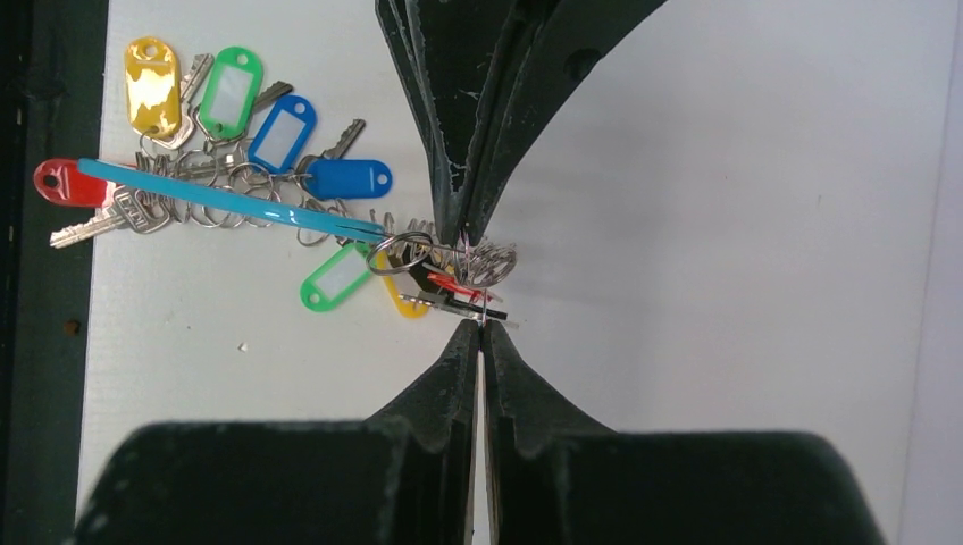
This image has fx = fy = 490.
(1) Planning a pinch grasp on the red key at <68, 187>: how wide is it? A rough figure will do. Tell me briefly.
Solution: Maybe 2cm.
